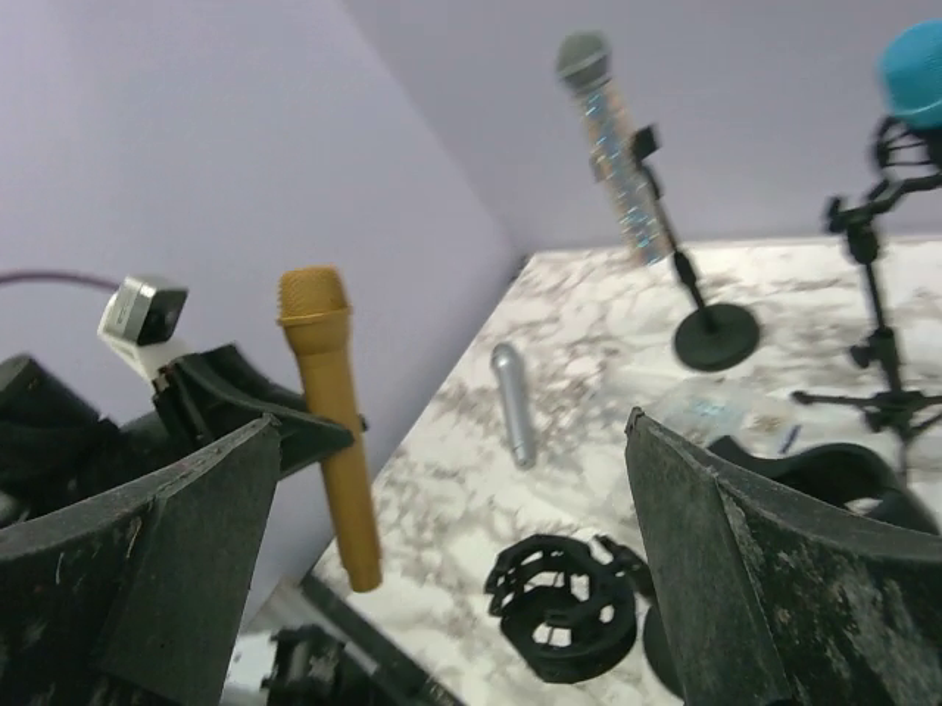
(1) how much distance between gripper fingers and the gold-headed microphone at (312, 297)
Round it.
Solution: 23 centimetres
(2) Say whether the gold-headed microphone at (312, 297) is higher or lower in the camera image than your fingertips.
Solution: higher
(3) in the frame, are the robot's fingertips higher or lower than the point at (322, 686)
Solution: higher
